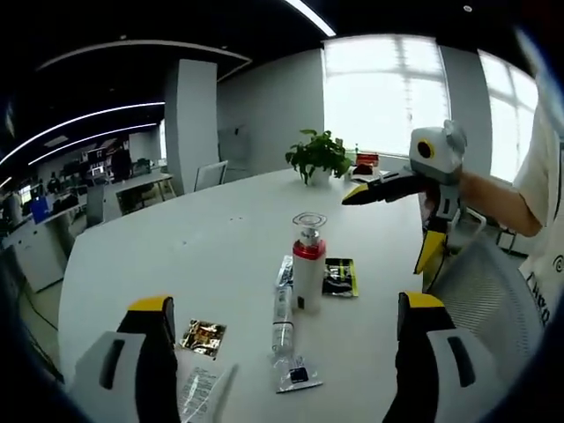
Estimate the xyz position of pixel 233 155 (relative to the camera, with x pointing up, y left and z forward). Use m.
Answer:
(1.087, 1.053, 3.468)

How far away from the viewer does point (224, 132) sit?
11.293 ft

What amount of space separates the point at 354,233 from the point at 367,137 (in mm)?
2099

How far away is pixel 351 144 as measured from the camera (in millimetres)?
2300

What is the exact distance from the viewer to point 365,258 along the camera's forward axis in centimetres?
40.5

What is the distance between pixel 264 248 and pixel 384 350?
36.3 cm

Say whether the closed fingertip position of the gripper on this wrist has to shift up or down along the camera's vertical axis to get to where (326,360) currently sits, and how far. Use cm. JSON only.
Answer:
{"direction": "down", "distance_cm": 15.2}

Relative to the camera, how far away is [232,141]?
338.4 centimetres

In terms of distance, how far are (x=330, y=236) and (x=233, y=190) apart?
0.693m

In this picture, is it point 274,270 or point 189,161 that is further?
point 189,161

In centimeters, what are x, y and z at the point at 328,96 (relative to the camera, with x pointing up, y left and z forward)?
(161.0, -59.2, 222.8)

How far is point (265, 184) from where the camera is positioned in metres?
1.163

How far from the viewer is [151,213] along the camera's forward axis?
2.372 ft

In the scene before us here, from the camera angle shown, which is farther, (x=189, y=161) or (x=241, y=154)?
(x=241, y=154)

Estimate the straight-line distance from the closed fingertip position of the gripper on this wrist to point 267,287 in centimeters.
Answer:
23.5

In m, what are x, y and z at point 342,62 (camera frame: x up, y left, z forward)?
(2.095, -0.791, 1.916)

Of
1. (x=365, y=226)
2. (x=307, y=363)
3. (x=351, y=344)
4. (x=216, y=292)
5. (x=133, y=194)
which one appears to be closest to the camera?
(x=307, y=363)

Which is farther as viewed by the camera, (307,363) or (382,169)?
(382,169)

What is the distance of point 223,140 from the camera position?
351.3 centimetres

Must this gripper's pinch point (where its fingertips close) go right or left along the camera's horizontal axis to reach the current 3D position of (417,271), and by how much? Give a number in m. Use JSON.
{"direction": "right", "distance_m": 0.127}

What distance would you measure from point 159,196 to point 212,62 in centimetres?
266.2

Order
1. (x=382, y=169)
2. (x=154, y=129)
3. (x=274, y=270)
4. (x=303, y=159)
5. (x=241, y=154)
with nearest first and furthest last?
1. (x=274, y=270)
2. (x=303, y=159)
3. (x=382, y=169)
4. (x=241, y=154)
5. (x=154, y=129)

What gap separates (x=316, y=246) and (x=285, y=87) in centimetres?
299.5

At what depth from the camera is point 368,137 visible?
2.131 meters

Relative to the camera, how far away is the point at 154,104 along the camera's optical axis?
10.571 feet

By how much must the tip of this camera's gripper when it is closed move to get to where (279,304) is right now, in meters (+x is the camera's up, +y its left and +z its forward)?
(-0.095, 0.008, 0.138)

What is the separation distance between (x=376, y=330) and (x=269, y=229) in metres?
0.418
